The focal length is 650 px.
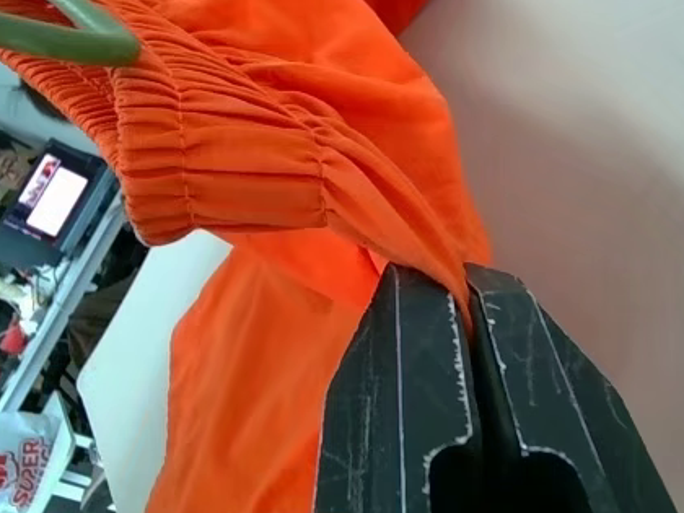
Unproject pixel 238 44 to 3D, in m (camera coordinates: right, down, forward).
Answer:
(-0.020, -0.042, 0.129)

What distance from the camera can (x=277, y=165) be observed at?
0.09m

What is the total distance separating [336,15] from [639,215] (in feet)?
0.30

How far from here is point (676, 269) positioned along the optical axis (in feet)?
0.47

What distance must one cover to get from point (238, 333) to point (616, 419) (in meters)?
0.25

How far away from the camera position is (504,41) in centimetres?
26.0

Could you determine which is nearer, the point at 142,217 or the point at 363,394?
the point at 363,394

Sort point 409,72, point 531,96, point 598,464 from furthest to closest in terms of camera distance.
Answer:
point 531,96 > point 409,72 > point 598,464

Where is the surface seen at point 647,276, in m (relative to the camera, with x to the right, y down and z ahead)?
(0.074, 0.005, 0.150)

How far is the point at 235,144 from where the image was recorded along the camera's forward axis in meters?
0.09

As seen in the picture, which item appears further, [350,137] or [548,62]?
[548,62]

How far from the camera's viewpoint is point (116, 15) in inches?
4.55

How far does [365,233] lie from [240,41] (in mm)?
63

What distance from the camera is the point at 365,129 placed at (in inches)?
4.42

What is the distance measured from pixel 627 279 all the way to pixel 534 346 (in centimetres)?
10.1

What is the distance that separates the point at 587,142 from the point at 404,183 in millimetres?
120

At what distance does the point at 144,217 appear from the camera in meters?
0.09

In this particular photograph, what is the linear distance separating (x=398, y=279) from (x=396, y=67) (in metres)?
0.07

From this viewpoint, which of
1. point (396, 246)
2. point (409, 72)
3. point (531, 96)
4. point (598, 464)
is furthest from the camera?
point (531, 96)

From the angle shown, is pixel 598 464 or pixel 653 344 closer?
pixel 598 464

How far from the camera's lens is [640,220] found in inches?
6.23

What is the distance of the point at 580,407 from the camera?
61 millimetres

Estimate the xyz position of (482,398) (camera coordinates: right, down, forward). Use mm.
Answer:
(14, 14, 65)
